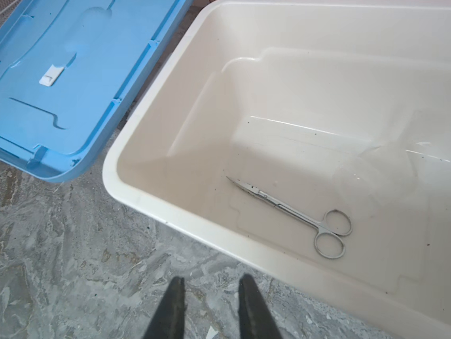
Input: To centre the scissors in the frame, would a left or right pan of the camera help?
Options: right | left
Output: right
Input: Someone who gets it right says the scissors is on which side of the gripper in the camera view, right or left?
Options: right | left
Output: right
